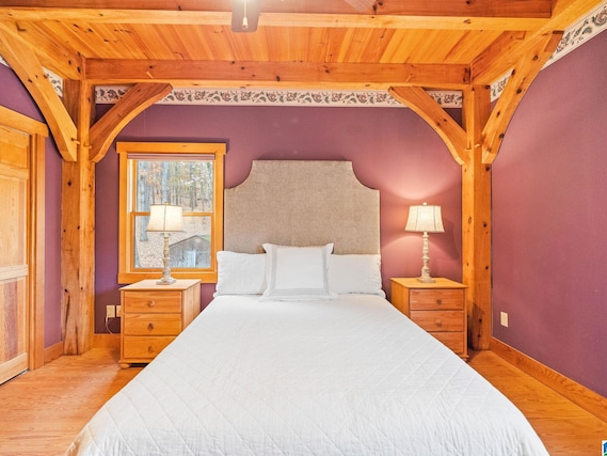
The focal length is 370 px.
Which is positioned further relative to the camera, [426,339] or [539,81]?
[539,81]

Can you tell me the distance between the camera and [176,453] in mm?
1134

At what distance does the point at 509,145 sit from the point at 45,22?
3658 millimetres

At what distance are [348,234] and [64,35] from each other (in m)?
2.73

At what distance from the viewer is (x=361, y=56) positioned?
9.91 ft

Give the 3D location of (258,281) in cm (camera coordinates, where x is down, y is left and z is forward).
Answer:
(44, 37, 306)

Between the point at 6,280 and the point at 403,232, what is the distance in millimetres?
3244

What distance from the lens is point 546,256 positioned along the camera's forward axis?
2.67 m

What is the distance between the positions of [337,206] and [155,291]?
172cm

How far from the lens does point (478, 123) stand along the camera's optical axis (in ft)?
11.0

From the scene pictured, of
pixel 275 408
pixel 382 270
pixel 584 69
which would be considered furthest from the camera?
pixel 382 270

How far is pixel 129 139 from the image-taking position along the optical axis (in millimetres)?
3423

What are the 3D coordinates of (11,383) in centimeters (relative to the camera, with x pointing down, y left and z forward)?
(111, 208, 259)

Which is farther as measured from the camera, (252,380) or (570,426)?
(570,426)

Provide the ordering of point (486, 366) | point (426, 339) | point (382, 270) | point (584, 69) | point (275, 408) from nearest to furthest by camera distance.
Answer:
point (275, 408), point (426, 339), point (584, 69), point (486, 366), point (382, 270)

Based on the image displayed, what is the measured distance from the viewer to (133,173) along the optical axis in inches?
138

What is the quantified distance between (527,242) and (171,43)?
315 centimetres

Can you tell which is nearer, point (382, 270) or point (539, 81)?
point (539, 81)

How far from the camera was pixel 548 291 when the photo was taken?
2650 millimetres

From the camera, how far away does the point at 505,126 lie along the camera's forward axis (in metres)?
3.06

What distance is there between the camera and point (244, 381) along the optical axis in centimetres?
141

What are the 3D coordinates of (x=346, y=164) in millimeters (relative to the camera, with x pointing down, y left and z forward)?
(-585, -396, 3421)

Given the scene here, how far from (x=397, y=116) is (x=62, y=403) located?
348cm
